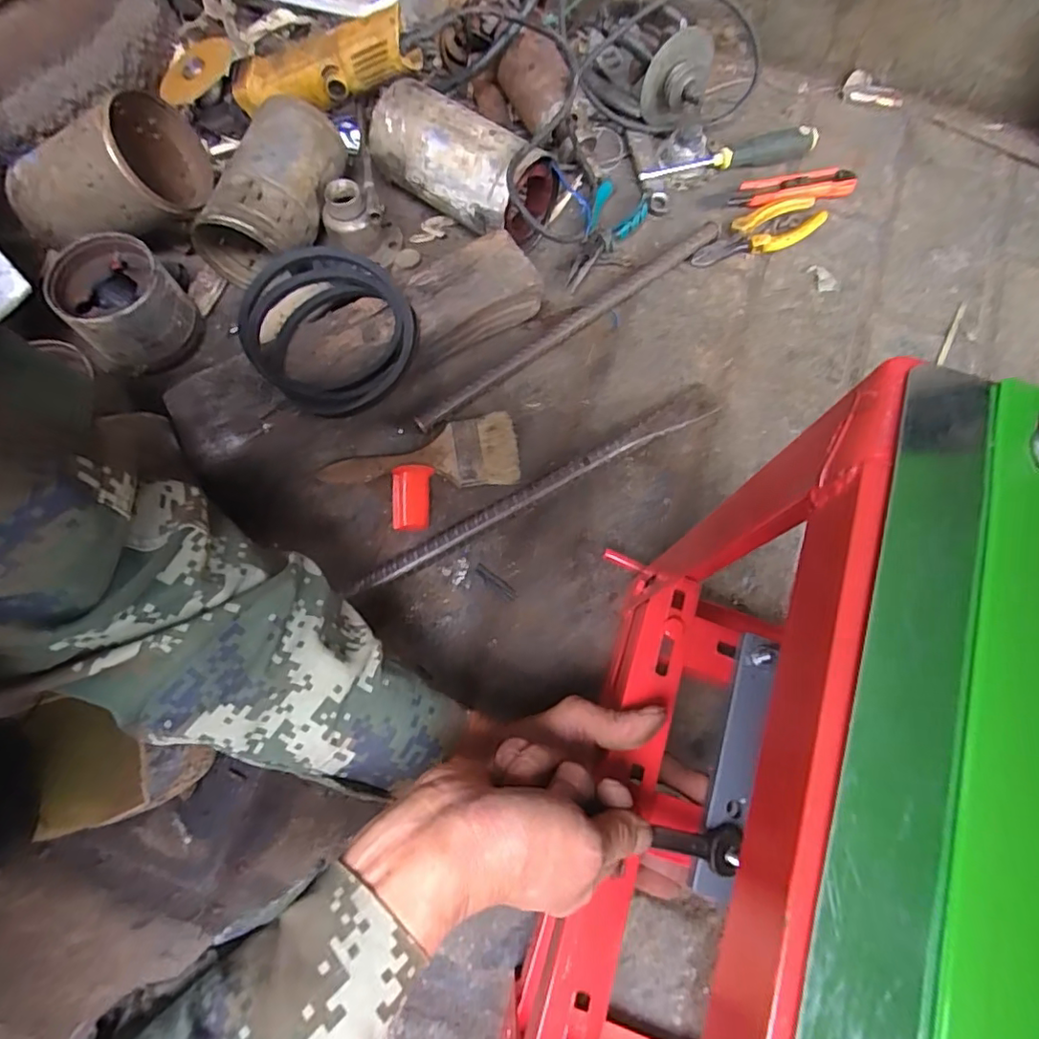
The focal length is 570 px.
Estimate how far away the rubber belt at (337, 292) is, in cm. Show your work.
Opposite edges: (236, 332), (418, 332)
Real size across the line of sight ≈ 16.1 cm
Apparent size = 418 - 236 = 182 px
Distance = focal length * real size / apparent size = 570 * 16.1 / 182 = 50.4 cm
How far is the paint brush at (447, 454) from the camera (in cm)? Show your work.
Opposite edges: (317, 474), (520, 462)
Real size across the line of sight ≈ 19.4 cm
Apparent size = sqrt((520 - 317)^2 + (474 - 462)^2) = 203 px
Distance = focal length * real size / apparent size = 570 * 19.4 / 203 = 54.5 cm
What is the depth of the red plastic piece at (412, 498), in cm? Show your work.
Opposite edges: (412, 464), (412, 532)
Real size across the line of sight ≈ 6.3 cm
Apparent size = 532 - 464 = 68 px
Distance = focal length * real size / apparent size = 570 * 6.3 / 68 = 52.8 cm
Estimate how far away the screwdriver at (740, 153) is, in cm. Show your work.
Opposite edges: (638, 180), (819, 137)
Real size across the line of sight ≈ 21.1 cm
Apparent size = sqrt((819 - 638)^2 + (180 - 137)^2) = 186 px
Distance = focal length * real size / apparent size = 570 * 21.1 / 186 = 64.7 cm
